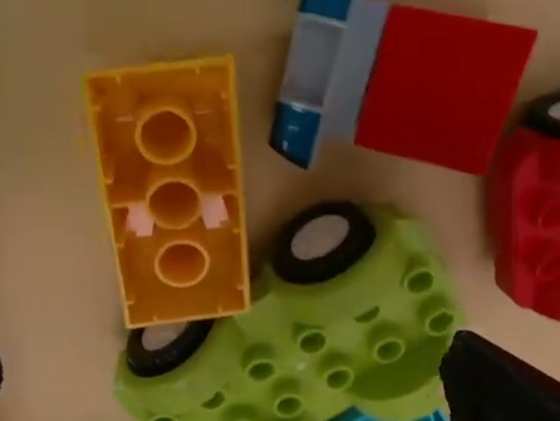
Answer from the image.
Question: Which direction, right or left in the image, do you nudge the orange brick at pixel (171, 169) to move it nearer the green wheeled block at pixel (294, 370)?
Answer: Right.

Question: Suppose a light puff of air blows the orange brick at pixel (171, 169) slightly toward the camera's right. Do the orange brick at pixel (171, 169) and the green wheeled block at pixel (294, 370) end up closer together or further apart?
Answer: Closer together.

